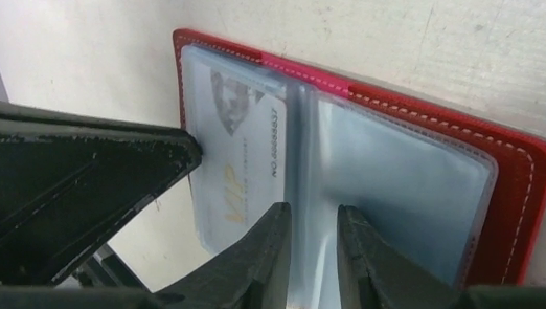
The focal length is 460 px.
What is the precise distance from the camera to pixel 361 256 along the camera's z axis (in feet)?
0.317

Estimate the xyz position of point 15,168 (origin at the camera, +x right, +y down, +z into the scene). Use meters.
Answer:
(-0.087, 0.005, 0.163)

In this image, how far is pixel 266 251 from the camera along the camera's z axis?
0.331 feet

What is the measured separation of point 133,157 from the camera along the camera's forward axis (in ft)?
0.583

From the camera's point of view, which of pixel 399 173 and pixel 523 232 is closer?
pixel 523 232

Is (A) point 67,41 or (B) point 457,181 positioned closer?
(B) point 457,181

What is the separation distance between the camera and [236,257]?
0.318 feet

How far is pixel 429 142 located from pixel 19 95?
1.682ft

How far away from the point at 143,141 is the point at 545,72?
0.138 metres

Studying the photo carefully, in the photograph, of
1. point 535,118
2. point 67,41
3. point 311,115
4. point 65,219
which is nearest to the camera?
point 535,118

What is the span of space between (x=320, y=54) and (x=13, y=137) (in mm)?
105

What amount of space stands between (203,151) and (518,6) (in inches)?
5.29

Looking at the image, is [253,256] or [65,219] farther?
[65,219]

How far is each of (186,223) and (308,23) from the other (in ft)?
0.541

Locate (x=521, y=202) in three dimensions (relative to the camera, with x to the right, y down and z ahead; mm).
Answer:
(59, 11, 101)

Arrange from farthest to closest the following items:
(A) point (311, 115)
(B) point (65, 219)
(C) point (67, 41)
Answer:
(C) point (67, 41)
(B) point (65, 219)
(A) point (311, 115)

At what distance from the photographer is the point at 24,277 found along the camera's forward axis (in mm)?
168

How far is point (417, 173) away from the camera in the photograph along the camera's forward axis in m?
0.120

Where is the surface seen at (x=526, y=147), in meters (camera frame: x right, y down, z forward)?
(0.057, -0.002, 0.096)

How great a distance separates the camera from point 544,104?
92 millimetres

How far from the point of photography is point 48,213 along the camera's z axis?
6.71 inches

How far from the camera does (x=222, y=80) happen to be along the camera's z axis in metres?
0.168
